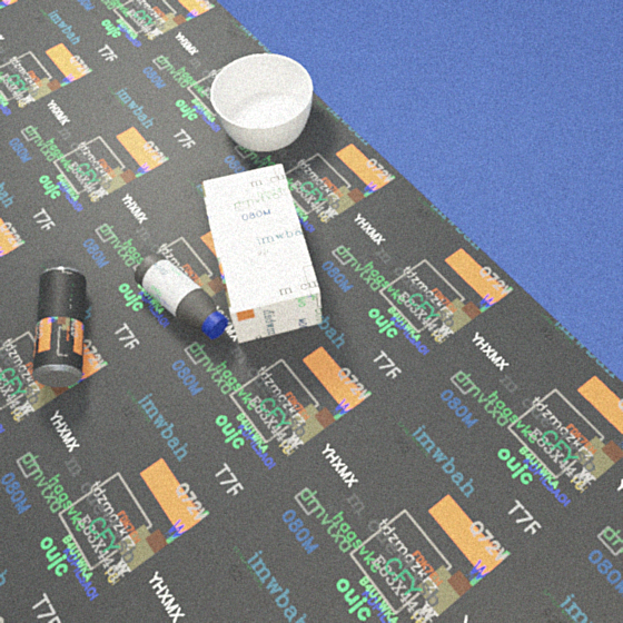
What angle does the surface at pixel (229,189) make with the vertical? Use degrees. ~90 deg.
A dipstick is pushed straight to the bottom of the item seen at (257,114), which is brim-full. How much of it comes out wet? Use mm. ~56 mm.
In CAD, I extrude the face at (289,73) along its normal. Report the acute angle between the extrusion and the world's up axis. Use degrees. ~81 deg.
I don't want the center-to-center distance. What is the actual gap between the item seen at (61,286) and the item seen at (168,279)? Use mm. ~58 mm.
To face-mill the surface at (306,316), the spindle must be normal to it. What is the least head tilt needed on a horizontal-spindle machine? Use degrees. ~0 deg.
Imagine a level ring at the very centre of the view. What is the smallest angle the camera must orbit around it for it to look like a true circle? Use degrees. ~29 deg.
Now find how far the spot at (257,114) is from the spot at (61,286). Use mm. ~371 mm.
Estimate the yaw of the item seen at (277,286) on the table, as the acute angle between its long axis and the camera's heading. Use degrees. ~9 deg.
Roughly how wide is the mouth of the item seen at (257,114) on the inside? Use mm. ~130 mm.
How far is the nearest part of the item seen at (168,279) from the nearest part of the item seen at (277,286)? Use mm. ~5 mm.
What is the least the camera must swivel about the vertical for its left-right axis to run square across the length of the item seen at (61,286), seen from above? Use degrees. ~2 deg.
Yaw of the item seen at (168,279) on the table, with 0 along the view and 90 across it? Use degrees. ~42 deg.
